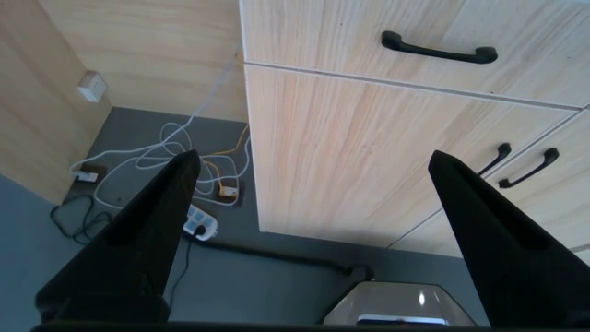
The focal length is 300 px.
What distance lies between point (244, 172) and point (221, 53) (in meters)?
0.42

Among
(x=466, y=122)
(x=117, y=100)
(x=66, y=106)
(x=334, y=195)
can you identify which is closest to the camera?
(x=466, y=122)

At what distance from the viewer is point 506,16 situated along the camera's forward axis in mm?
312

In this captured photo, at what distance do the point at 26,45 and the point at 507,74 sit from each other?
1173 mm

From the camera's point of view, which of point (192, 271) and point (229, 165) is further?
point (229, 165)

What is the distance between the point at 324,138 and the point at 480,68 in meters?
0.25

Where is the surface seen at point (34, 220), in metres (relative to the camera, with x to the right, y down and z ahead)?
(-0.885, 0.182, 1.026)

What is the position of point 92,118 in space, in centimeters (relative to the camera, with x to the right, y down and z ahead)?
(-76.6, -18.3, 114.3)

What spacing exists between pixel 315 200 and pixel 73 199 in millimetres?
884

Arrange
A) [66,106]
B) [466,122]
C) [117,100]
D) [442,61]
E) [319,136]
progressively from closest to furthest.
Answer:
1. [442,61]
2. [466,122]
3. [319,136]
4. [66,106]
5. [117,100]

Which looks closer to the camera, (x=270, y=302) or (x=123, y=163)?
(x=270, y=302)

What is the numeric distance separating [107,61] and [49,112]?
24.8cm

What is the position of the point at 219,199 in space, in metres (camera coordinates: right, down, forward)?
(-0.276, 0.116, 1.102)

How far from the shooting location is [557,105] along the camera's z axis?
0.41 m

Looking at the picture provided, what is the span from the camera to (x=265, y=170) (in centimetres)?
65.3

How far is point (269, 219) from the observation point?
0.91m

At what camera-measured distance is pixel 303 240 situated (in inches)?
42.51

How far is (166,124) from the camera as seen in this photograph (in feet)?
3.99

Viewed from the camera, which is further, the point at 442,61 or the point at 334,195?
the point at 334,195

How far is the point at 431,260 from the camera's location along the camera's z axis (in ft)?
3.55

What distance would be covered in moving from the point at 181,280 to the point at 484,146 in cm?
92.9

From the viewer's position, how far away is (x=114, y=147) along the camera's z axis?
115.9 centimetres

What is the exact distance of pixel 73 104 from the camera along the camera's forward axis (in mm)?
1052
